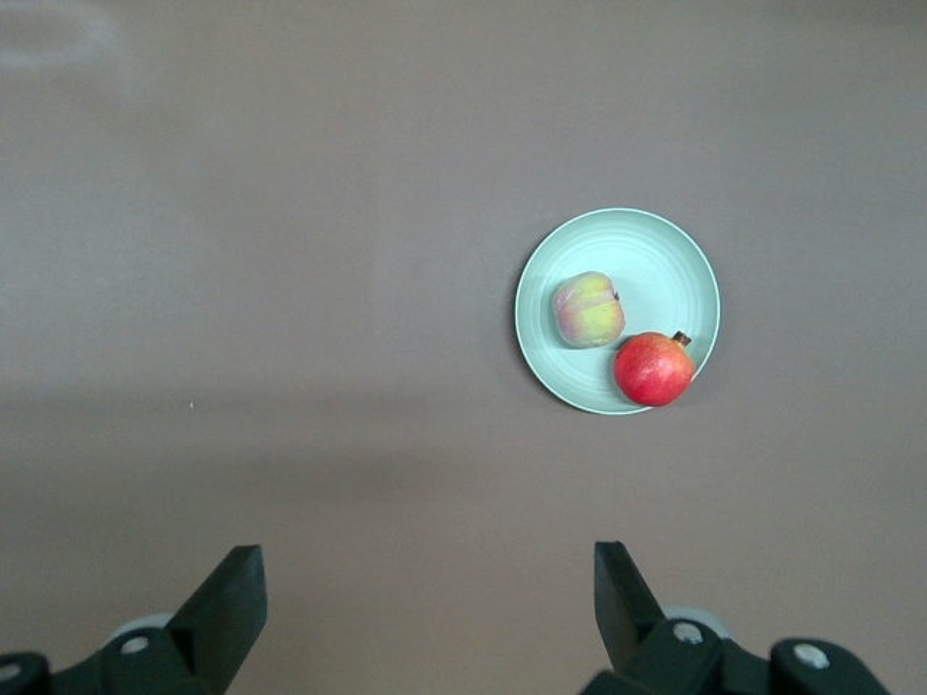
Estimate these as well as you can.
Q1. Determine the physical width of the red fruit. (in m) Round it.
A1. 0.08

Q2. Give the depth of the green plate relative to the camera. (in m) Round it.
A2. 0.63

